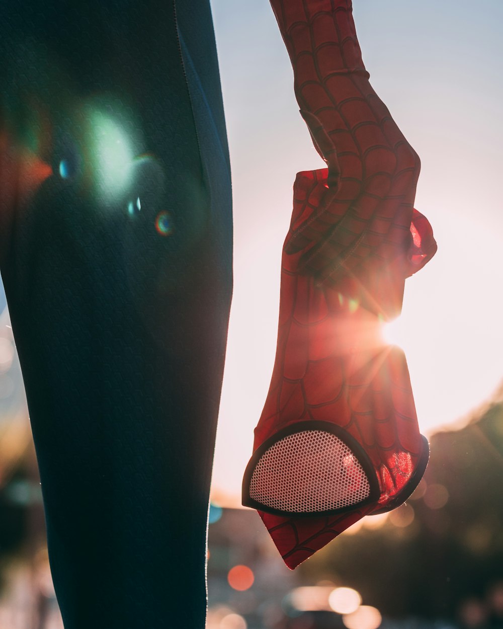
the black trim around eye lens seen at (304, 429) camera depth: 724 millimeters
distance from camera to the spot at (36, 200): 670 millimeters
depth at the white mesh eye lens seen at (309, 474): 705 millimeters
estimated depth of the spot at (190, 392): 663 millimeters
the spot at (212, 381) camera distance: 677 millimeters
measured depth of the spot at (31, 65): 686 millimeters
distance from the white mesh eye lens seen at (309, 474) to the spot at (36, 200): 273 millimeters
